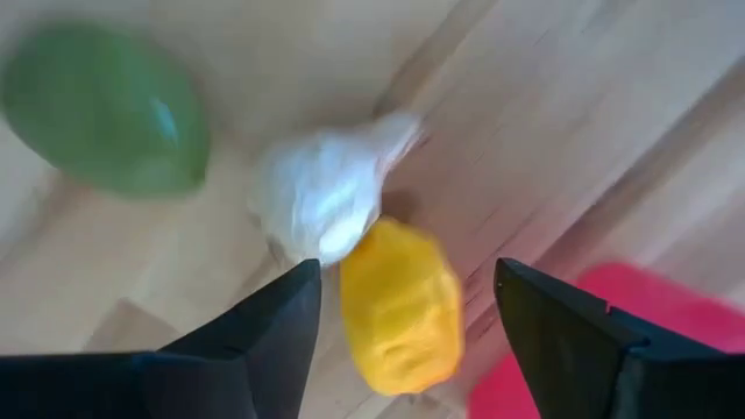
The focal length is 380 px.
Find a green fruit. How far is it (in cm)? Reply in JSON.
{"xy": [105, 112], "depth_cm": 9.9}
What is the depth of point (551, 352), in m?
0.08
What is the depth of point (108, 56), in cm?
9.8
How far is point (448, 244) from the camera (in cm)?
16.1
